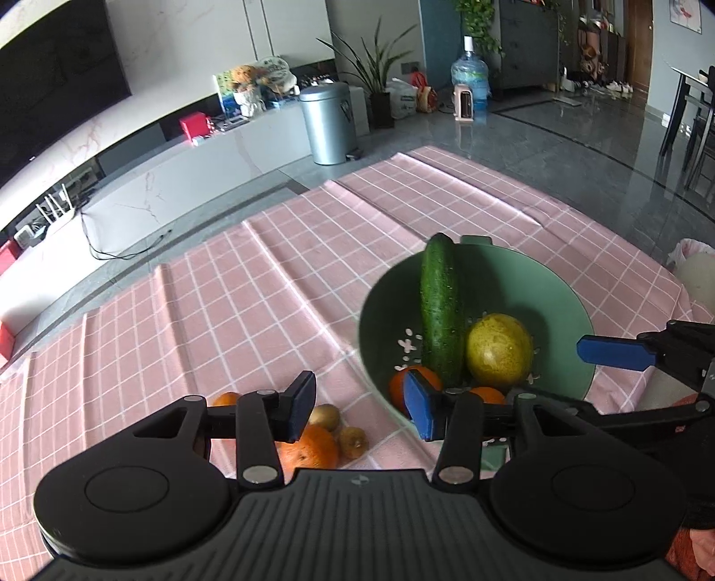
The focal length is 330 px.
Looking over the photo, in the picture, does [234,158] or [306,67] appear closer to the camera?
[234,158]

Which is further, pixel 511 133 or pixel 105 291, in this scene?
pixel 511 133

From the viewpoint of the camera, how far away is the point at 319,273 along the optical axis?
0.427 meters

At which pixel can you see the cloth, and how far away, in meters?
(391, 444), 0.266 meters

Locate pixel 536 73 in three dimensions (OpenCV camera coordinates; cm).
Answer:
(167.1, -211.6, 227.3)

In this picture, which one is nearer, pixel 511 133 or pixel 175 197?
pixel 175 197

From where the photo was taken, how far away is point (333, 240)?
473 mm

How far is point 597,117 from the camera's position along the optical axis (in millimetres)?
2058

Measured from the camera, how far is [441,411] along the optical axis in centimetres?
10.2

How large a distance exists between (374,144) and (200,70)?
1.064 m

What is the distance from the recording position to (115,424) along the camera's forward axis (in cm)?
30.1

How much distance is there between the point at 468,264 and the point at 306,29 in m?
1.947

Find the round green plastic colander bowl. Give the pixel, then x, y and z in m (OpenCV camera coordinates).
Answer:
(559, 304), at (0.183, 0.005, 0.266)

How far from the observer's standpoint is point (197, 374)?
34.1cm

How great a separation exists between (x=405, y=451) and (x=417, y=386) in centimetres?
17.1

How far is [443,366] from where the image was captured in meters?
0.264

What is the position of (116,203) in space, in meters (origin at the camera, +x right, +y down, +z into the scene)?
(-1.152, -0.455, 1.231)

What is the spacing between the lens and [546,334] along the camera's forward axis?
0.285 meters

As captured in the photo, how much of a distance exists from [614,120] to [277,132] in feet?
9.644
